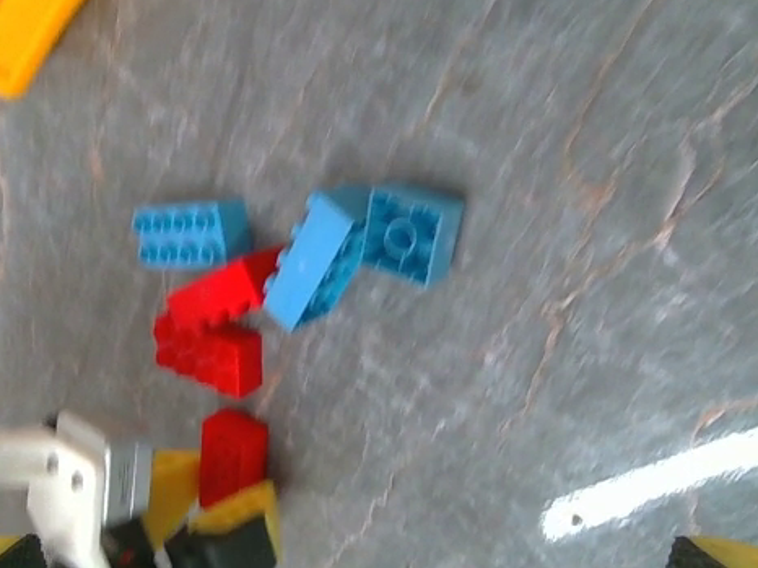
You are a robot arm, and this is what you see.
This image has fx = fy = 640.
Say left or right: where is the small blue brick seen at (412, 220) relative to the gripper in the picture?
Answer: right
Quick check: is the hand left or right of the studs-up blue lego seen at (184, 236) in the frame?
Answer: right
